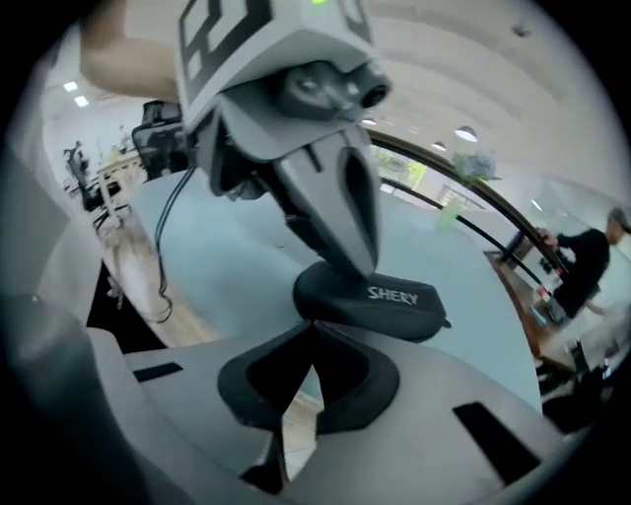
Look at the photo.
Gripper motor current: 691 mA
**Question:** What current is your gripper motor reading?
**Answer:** My gripper motor current reads 691 mA.

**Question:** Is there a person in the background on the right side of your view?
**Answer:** Yes, someone in dark clothing is on the right side.

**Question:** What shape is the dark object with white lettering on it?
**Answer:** It is an elongated shape with rounded ends.

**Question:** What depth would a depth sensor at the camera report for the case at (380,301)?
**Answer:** 108 mm.

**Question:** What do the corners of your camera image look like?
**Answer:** Dark, with heavy fisheye vignetting.

